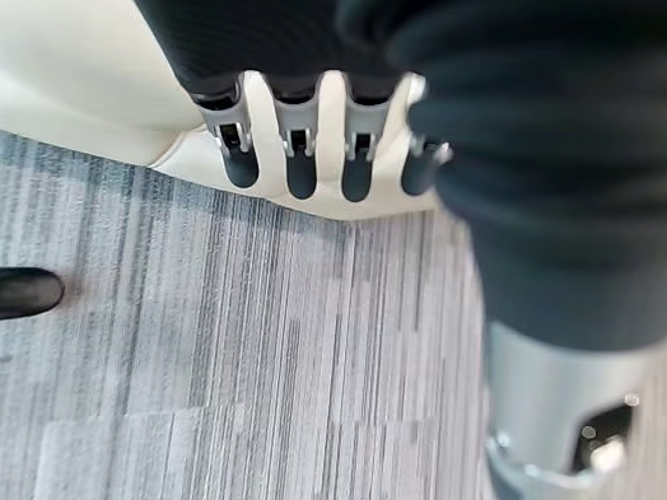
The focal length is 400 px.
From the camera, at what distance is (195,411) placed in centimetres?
68.7

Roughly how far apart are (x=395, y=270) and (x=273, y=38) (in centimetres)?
93.6

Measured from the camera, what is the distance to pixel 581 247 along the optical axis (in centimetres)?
5.1

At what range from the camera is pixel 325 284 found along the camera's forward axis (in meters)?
0.857

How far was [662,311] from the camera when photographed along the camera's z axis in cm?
5.6

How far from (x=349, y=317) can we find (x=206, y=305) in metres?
0.326

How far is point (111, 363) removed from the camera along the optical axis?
0.613 m

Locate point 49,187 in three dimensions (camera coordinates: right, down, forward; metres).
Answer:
(-0.379, -0.083, 0.566)

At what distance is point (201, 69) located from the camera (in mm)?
95

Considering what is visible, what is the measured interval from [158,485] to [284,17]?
759mm

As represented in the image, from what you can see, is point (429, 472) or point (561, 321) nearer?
point (561, 321)

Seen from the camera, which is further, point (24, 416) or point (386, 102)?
point (24, 416)

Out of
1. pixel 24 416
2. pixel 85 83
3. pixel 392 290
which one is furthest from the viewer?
pixel 392 290

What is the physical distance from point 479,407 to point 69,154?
1.245m

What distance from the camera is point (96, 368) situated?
60.1 centimetres

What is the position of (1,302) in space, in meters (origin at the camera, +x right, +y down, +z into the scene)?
(-0.394, 0.063, 0.506)

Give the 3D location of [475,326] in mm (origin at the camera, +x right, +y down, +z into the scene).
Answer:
(452, 244, 1237)

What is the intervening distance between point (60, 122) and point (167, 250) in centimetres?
26.3

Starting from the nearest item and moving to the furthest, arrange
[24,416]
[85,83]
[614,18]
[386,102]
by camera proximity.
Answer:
[614,18], [386,102], [85,83], [24,416]

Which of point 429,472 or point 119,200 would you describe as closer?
point 119,200

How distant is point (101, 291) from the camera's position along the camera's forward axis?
0.604m

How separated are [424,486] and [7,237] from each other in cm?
107.4

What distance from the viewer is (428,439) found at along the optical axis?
3.543 feet
